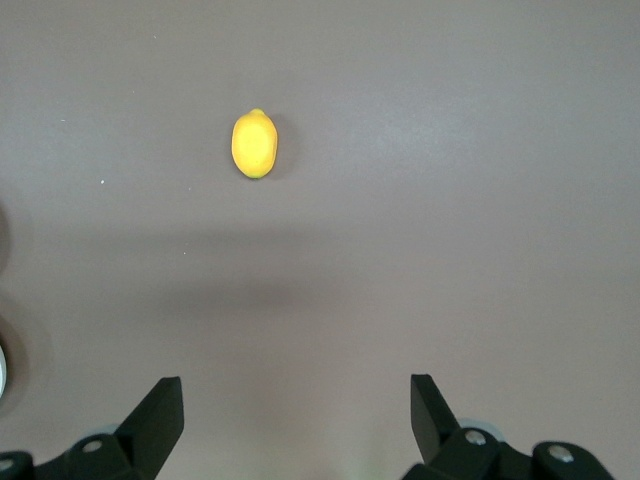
(1) Can you tell how far the spot at (352, 379) is from the camera? Reply in plain English.
Solution: Close to 0.607 m.
(2) Say how far the spot at (182, 133) is from the spot at (608, 382). Reply in plain English.
Solution: Approximately 0.745 m.
(3) The spot at (608, 382) — depth? Reply in plain English.
Solution: It's 0.595 m away.
(4) Determine whether the spot at (231, 418) is located at a distance greater than 0.3 m from the camera. Yes or no?
Solution: Yes
